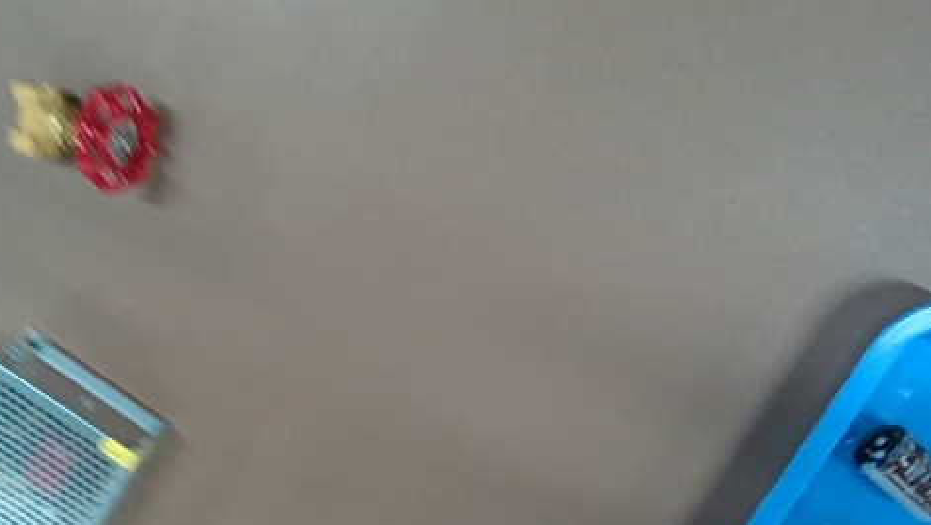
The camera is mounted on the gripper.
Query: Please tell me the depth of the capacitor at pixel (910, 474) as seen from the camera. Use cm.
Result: 38.3 cm.
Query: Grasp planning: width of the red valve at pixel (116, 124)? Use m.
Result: 0.041 m.
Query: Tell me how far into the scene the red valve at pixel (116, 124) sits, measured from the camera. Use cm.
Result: 36.4 cm.
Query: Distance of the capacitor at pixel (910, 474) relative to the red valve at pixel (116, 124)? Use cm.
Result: 43.1 cm.
